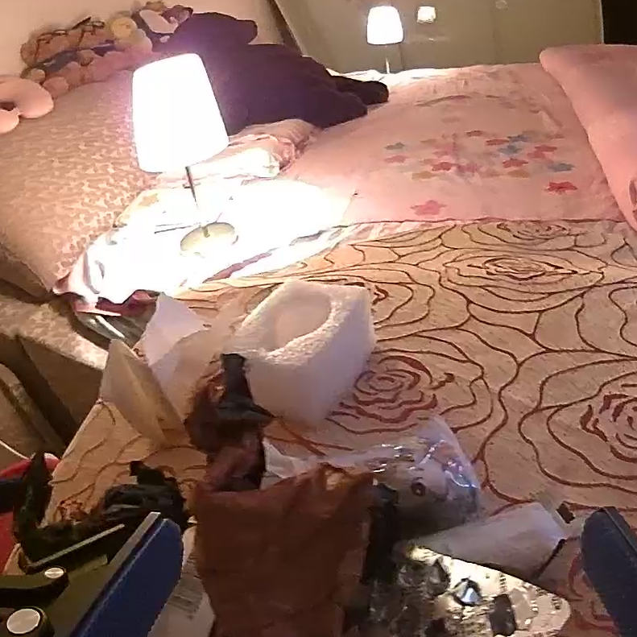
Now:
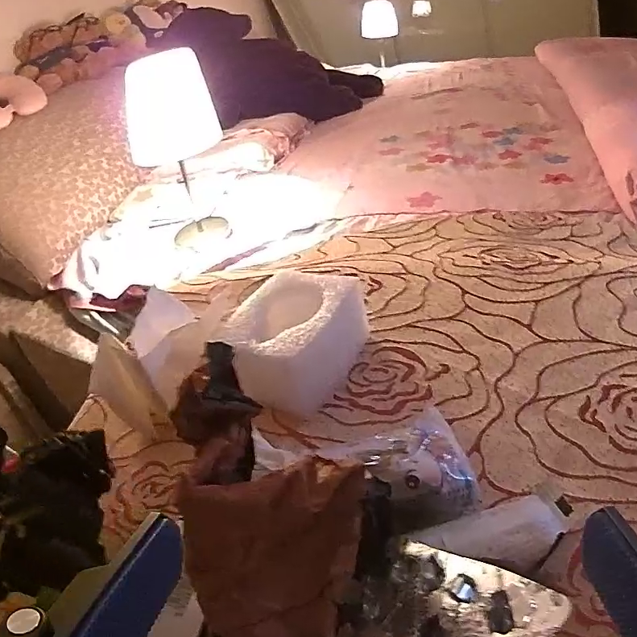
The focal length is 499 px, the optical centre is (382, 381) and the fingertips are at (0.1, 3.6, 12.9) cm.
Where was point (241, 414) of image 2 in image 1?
[254, 423]
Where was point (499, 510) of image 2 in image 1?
[503, 517]
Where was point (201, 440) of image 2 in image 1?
[215, 448]
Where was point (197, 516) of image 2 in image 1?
[211, 522]
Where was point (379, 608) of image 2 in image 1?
[386, 611]
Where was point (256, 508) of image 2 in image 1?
[268, 514]
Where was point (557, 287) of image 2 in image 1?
[561, 298]
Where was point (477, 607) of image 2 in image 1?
[481, 610]
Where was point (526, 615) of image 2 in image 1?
[528, 618]
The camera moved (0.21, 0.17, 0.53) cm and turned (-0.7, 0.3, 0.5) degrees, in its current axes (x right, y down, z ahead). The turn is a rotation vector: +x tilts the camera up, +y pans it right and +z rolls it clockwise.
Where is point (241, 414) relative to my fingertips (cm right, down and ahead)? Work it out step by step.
Same point in image 1: (254, 423)
Lens distortion: small
With the camera's turn undone = (254, 423) rotated by (0.7, -0.3, -0.5) degrees = (252, 418)
Shift in x = 252 - 241 = 11 px
Pixels from centre = 252 - 382 = -130 px
Depth = (focal length * move right - pixels from centre * move ahead) / shift = (499 * 0.21 - (-130) * 0.53) / 11 = (104.79 - (-68.9)) / 11 = 173.69 / 11 = 15.8 cm
Right of the camera = (x - centre x) * depth / focal length = (241 - 382) * 15.8 / 499 = -4.5 cm
Down from the camera = (y - centre y) * depth / focal length = (414 - 381) * 15.8 / 499 = 1.0 cm
From the fingertips = (right, down, depth) - fingertips = (-4.5, 1.0, 15.8) - (0.1, 3.6, 12.9) = (-4.6, -2.6, 2.9) cm
If I closed now, would that point be between the fingertips? no
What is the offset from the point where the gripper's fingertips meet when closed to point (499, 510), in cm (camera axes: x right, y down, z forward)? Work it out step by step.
Same point in image 1: (503, 517)
Lens distortion: small
With the camera's turn undone = (503, 517) rotated by (0.7, -0.3, -0.5) degrees = (501, 509)
Shift in x = 501 - 499 = 2 px, too small to triangulate
Depth by eye: about 19.5 cm
Right of the camera: about 4.8 cm
Down from the camera: about 5.3 cm
From the fingertips = (right, down, depth) - fingertips = (4.8, 5.3, 19.5) - (0.1, 3.6, 12.9) = (4.7, 1.7, 6.6) cm
If I closed now, would that point be between the fingertips? no
